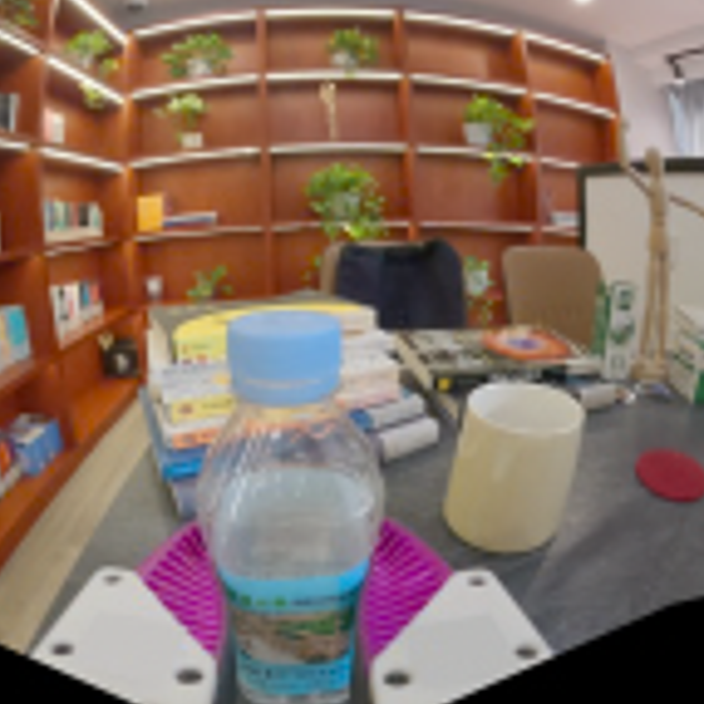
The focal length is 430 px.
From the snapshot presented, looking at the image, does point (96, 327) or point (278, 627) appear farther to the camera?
point (96, 327)

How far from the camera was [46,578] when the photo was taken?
3.146ft

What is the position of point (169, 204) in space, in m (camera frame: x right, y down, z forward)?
(-1.071, -0.888, 2.302)

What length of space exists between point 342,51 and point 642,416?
239.7 cm

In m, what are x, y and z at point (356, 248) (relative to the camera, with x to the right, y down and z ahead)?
(0.016, -0.258, 1.059)

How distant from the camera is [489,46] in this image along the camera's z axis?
217.0 cm

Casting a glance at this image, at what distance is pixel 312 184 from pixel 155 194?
981mm

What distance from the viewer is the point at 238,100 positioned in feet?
7.04

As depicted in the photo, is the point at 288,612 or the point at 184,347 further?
the point at 184,347

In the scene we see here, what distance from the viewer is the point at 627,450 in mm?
344

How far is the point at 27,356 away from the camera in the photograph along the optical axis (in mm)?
1392

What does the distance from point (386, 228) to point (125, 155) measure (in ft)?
5.17

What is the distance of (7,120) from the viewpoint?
107.1 centimetres

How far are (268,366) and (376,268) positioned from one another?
0.99 meters

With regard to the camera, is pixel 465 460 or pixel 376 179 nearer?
pixel 465 460

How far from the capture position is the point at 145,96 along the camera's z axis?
194.4 cm

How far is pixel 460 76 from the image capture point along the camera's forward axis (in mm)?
2092

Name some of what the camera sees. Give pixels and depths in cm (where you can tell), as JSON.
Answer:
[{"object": "plant", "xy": [342, 204], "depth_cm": 217.5}, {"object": "grey table", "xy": [701, 553]}, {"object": "clear plastic water bottle", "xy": [292, 519]}, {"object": "small red lid", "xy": [676, 480]}, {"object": "dark chair", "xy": [401, 283], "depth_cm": 105.3}, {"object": "cream-coloured cup", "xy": [514, 470], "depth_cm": 22.8}]
